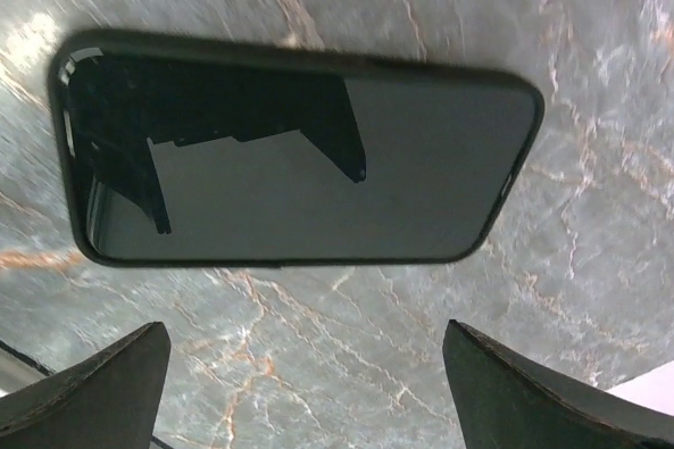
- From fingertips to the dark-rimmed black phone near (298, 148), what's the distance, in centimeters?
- About 5.7cm from the dark-rimmed black phone near (298, 148).
